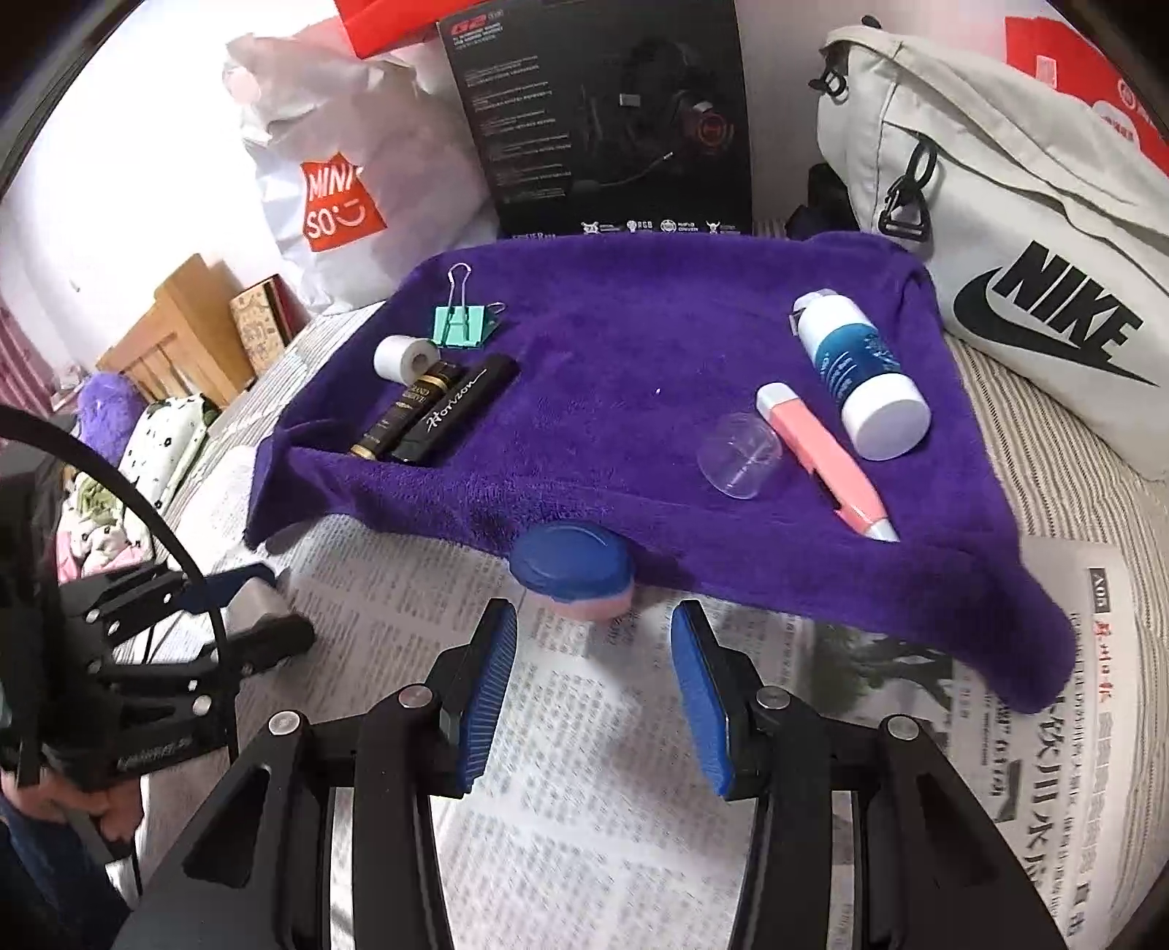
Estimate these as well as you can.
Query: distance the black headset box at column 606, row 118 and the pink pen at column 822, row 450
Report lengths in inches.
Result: I'd say 11 in.
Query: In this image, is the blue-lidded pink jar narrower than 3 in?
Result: Yes.
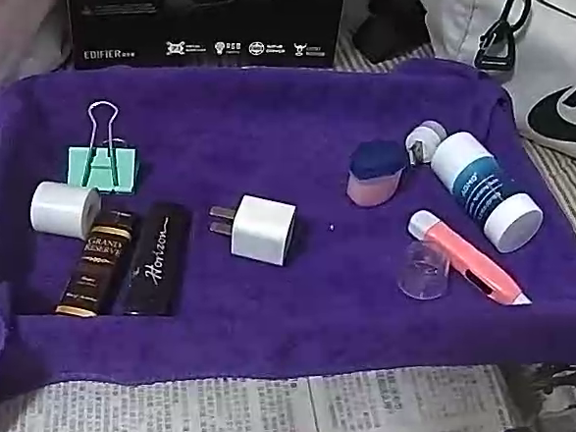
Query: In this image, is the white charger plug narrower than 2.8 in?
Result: Yes.
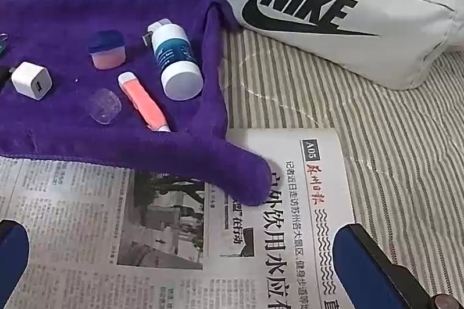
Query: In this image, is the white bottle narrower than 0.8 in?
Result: No.
